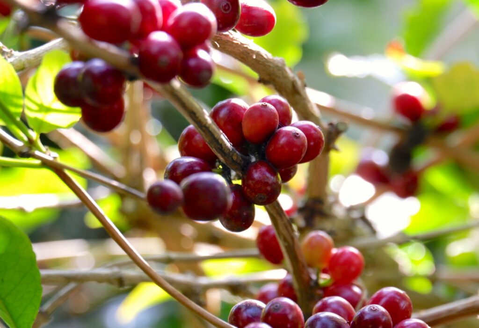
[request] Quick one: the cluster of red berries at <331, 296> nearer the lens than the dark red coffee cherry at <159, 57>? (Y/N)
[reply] N.
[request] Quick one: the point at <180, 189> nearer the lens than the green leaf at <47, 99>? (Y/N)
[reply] Y.
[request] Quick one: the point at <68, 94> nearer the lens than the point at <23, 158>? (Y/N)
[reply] Y.
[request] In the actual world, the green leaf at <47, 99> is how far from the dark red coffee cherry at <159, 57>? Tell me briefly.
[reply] About 7.1 cm.
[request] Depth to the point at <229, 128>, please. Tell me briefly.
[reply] 27.3 cm or so.
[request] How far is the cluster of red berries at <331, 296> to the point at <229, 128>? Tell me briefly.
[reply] Around 7.4 cm.
